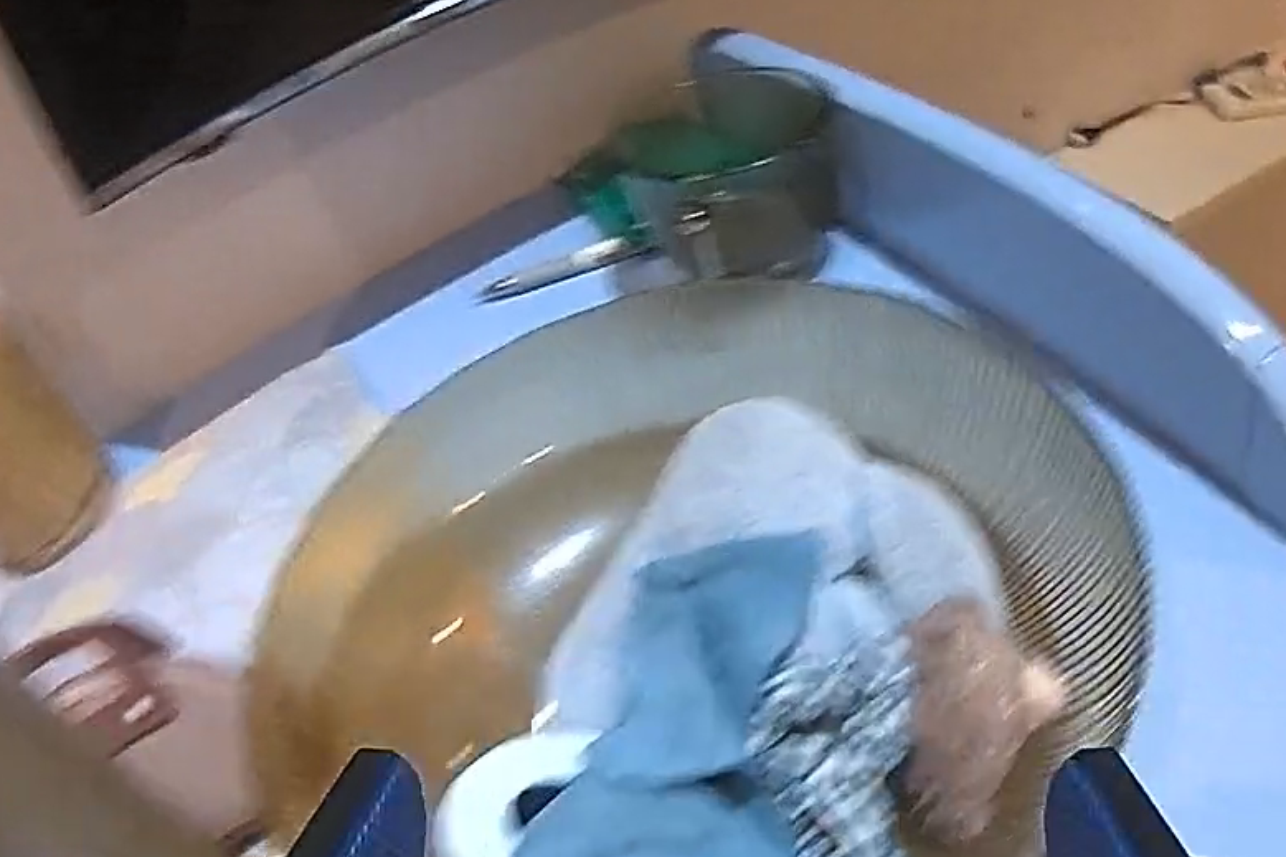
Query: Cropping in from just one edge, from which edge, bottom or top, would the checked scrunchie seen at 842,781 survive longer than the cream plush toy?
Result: top
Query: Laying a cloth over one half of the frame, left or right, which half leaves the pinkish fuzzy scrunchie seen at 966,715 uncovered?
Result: left
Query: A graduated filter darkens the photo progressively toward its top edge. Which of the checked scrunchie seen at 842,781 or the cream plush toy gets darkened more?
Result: the cream plush toy
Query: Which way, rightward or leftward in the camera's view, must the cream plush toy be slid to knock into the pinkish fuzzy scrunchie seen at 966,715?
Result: rightward
